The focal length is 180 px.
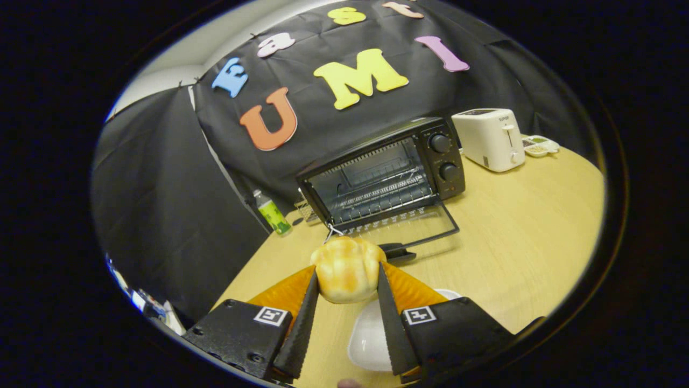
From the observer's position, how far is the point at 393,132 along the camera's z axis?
0.285 m

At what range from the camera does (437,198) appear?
32.1 centimetres

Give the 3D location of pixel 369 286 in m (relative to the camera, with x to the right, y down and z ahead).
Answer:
(0.015, 0.072, 0.116)

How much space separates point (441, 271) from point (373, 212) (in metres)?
0.216

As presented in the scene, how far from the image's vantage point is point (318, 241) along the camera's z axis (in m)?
0.440

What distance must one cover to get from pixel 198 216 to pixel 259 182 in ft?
1.264

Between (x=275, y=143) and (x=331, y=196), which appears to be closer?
(x=331, y=196)

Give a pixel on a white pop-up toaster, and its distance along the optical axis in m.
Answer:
(490, 139), 0.269 m

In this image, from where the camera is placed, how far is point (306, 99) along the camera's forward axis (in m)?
0.645

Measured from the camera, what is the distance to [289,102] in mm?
657

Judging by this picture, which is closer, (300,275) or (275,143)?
(300,275)

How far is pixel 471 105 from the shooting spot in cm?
51.5

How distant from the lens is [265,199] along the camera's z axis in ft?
1.771

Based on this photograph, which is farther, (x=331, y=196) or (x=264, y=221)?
(x=264, y=221)

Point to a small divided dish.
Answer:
(541, 145)

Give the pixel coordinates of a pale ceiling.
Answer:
[226,48]

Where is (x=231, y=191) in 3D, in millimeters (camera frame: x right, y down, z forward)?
(-635, -59, 796)

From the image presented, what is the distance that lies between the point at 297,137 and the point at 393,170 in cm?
46.2

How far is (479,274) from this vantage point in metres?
0.160

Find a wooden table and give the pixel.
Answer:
(517, 231)

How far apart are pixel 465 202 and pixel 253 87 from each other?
3.535ft

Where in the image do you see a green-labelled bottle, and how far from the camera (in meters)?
(273, 213), 0.550 meters
